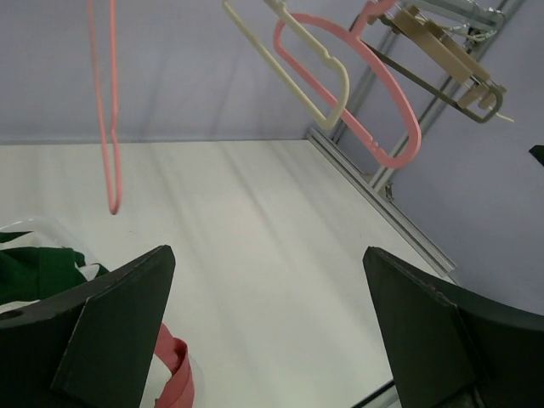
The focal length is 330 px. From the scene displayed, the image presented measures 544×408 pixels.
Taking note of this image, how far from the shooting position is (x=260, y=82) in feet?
2.922

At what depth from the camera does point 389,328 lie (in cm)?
11.9

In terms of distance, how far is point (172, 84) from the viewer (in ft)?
2.539

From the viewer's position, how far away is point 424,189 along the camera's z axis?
0.922 m

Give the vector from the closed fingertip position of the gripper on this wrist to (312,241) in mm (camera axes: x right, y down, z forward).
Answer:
(91, 60, 611)

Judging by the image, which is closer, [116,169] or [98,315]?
[98,315]

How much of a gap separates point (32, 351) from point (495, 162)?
0.920 m

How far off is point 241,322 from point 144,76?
1.848 ft

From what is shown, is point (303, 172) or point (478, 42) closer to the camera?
point (478, 42)

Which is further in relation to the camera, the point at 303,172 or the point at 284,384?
the point at 303,172

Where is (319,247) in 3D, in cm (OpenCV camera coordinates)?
(10.4, 9.2, 75.3)

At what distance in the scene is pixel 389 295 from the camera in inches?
4.68

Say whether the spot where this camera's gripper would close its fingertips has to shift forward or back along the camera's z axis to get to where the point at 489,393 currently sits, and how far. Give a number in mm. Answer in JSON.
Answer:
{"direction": "back", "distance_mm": 81}

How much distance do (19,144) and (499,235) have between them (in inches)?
43.12

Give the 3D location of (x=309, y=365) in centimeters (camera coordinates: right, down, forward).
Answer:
(6.1, 26.1, 54.6)

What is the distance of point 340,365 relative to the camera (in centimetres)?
56.2

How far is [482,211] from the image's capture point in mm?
812

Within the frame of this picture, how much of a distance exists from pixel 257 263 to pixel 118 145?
43.3 cm

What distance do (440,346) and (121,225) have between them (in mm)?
625

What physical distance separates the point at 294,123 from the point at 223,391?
2.679ft

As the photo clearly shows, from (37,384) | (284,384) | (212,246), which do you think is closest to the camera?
(37,384)

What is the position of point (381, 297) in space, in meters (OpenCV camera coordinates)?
(0.042, 0.035, 0.129)

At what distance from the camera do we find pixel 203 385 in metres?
0.468

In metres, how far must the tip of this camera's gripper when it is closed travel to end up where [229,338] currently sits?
0.433

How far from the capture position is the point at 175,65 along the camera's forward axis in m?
0.746

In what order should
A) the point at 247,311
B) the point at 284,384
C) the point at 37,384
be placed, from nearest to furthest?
the point at 37,384, the point at 284,384, the point at 247,311

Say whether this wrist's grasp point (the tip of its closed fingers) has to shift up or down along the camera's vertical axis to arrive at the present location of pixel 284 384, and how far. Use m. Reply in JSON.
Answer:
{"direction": "down", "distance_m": 0.254}
